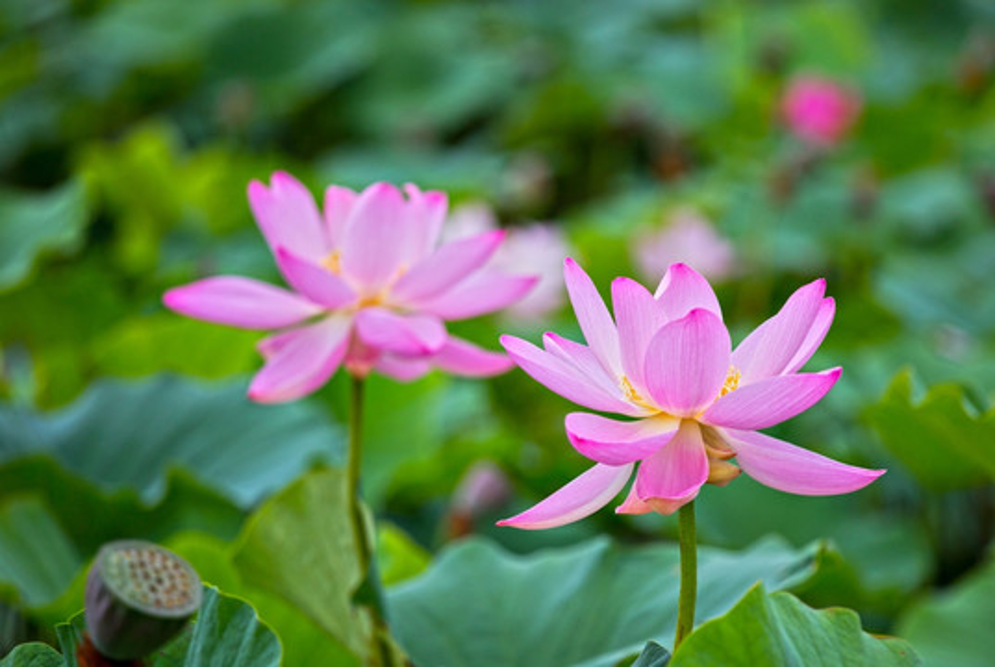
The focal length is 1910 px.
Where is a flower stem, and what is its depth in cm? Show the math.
Location: (686, 573)
Opposite edges: (675, 649), (688, 503)
Size in the image = √((688 - 675)² + (649 - 503)²) = 147 px
Actual size ≈ 7.8 cm
Distance = focal length · actual size / size in the image = 1910 · 7.8 / 147 = 101.3 cm
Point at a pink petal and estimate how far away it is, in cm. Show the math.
Location: (795, 465)
Opposite edges: (727, 440), (864, 486)
Size in the image = √((864 - 727)² + (486 - 440)²) = 145 px
Actual size ≈ 7.6 cm
Distance = focal length · actual size / size in the image = 1910 · 7.6 / 145 = 100.1 cm
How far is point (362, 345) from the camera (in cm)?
124.1
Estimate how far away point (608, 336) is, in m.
1.044
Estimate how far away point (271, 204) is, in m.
1.265
